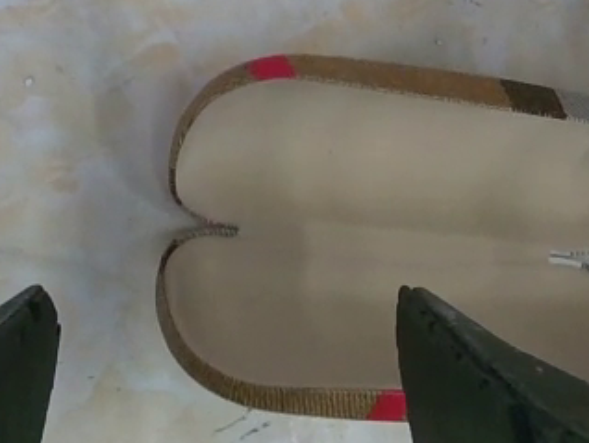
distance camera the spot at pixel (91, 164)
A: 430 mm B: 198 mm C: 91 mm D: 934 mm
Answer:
B
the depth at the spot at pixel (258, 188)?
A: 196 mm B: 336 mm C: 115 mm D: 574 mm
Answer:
A
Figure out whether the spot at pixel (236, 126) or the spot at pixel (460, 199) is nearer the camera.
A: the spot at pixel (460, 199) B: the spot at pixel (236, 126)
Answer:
B
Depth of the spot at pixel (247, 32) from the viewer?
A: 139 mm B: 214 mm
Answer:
B
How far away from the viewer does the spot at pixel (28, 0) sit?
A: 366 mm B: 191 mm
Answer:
B
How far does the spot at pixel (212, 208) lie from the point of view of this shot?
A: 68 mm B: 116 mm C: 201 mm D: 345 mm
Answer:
C
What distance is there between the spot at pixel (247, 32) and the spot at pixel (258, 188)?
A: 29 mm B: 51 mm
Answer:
B
